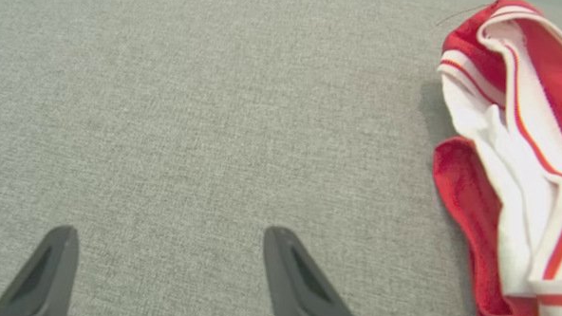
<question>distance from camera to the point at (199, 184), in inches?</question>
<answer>7.9in</answer>
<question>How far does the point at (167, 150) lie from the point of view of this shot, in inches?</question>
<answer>8.3in</answer>
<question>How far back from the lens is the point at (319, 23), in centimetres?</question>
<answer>33.3cm</answer>
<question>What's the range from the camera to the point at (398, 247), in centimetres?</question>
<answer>19.8cm</answer>
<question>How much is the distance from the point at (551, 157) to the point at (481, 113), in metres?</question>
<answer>0.036m</answer>
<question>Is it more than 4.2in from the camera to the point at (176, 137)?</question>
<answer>yes</answer>
